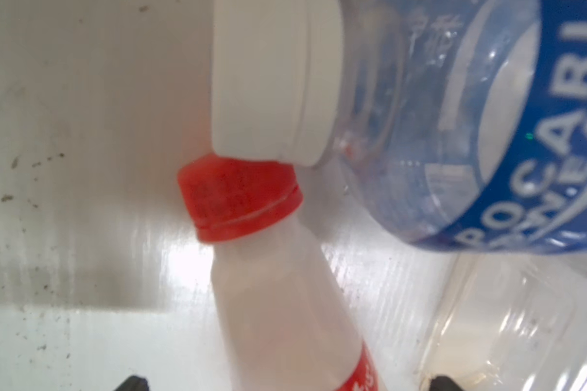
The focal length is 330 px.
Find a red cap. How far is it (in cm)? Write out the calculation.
Location: (240, 195)
Opposite edges: (187, 208), (293, 172)
Span in pixels = √((293 − 187)² + (208 − 172)²) = 112 px
True span ≈ 2.7 cm
Distance = focal length × true span / span in pixels = 330 × 2.7 / 112 = 8.0 cm
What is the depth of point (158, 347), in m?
0.12
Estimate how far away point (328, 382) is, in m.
0.09
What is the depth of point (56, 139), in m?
0.09
